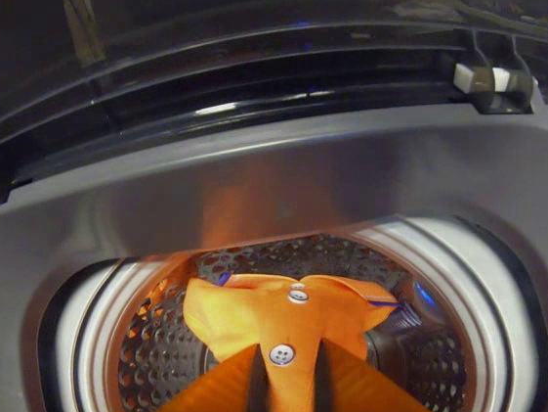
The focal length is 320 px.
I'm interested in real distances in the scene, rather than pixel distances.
[request] What's the distance between the point at (204,402) and the point at (413,84)?
[reply] Approximately 14.7 centimeters
[request] I wonder if the point at (137,235) is further away from the camera than the point at (140,165).
[reply] Yes
[request] Depth of the point at (204,402) from the viewer?
[reply] Approximately 8.7 centimeters
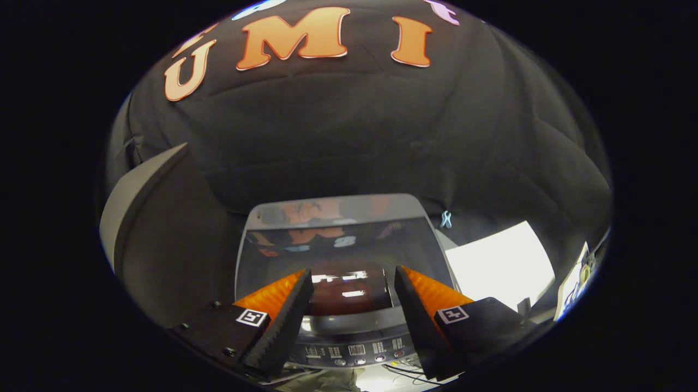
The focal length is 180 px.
[request] What's the distance between the point at (437,212) and the point at (288,97)?
[reply] Approximately 106.5 centimeters
[request] I wonder if the point at (288,97) is further away from the camera than the point at (450,184).
[reply] No
[request] Depth of the point at (437,212) from the viewer?
[reply] Approximately 105.4 centimeters
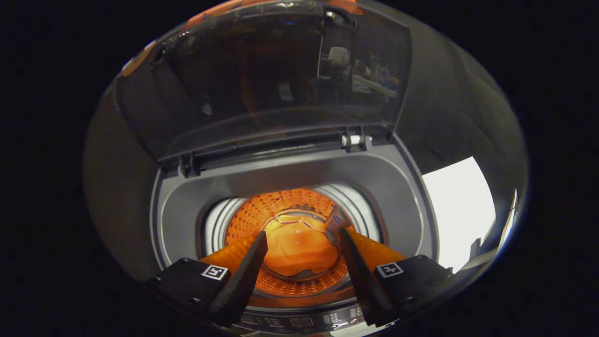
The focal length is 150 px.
[request] What's the distance between the point at (368,256) and the point at (184,163)?
[reply] Approximately 22.3 centimeters
[request] I wonder if the point at (368,256) is further away from the camera than the point at (210,148).
[reply] No
[request] Depth of the point at (403,188) from the viewer?
[reply] Approximately 14.9 centimeters
